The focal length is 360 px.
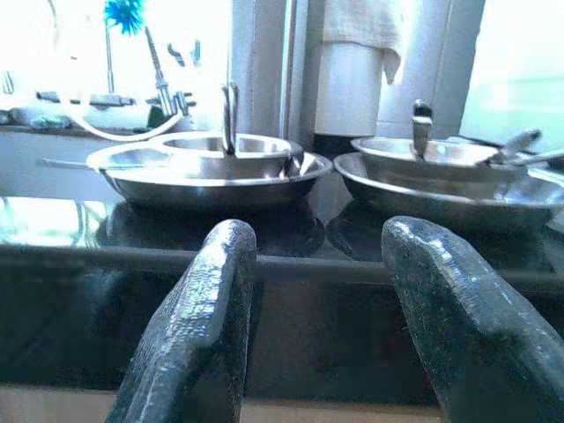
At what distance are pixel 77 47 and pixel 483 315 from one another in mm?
790

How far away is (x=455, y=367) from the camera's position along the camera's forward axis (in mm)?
66

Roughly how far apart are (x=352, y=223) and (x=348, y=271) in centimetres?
6.5

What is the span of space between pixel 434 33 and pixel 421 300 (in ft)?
2.415

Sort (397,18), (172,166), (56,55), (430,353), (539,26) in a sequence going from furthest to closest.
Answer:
(56,55) → (397,18) → (539,26) → (172,166) → (430,353)

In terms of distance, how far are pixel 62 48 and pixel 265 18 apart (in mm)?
461

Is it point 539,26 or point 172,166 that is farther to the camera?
point 539,26

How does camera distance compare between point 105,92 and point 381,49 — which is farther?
point 105,92

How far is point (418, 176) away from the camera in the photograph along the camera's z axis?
0.257 m

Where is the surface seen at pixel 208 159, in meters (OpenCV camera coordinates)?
(-0.052, -0.030, 0.249)

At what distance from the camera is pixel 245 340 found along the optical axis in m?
0.078

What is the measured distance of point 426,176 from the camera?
254 mm

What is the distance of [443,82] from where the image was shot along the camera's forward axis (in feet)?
2.297

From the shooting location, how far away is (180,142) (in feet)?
1.028

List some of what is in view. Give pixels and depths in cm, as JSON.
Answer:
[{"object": "spoon handle", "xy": [228, 115], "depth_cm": 24.2}, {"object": "plates", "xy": [212, 172], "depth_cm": 25.3}]

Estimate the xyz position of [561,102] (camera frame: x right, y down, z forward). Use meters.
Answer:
(0.295, -0.105, 0.372)

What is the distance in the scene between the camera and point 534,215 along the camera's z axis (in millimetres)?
220

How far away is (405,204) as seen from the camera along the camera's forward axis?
0.239 m
